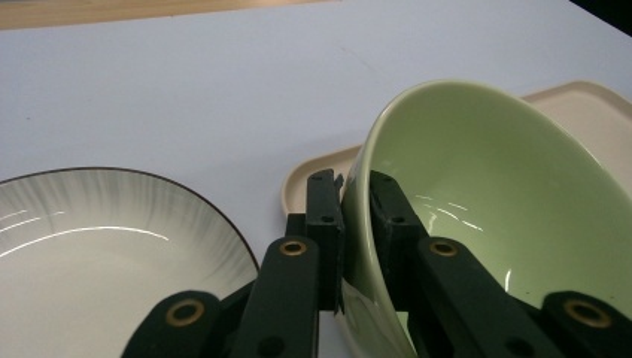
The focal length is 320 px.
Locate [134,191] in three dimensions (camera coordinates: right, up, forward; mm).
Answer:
(-99, -7, 175)

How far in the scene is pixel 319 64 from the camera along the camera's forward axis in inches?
12.30

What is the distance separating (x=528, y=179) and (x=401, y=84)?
0.214m

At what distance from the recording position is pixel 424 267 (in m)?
0.066

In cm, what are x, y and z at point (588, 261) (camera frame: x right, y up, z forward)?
(9.6, -2.9, 11.3)

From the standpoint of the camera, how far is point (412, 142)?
118 mm

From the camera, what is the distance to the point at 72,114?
0.232m

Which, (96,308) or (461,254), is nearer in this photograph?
(461,254)

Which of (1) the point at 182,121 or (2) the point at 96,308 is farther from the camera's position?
(1) the point at 182,121

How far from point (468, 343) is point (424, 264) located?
0.019 meters

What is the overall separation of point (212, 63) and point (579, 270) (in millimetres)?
291

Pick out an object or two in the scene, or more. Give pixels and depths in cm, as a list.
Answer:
- green bowl (477,194): 13.5 cm
- white plate (112,239): 17.5 cm

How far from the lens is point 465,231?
0.143m

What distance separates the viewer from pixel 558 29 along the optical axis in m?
0.441

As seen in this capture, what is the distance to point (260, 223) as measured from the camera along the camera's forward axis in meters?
0.201

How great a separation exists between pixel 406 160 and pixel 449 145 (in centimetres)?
1.7

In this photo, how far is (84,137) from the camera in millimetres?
220

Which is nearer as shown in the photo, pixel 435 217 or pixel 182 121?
pixel 435 217
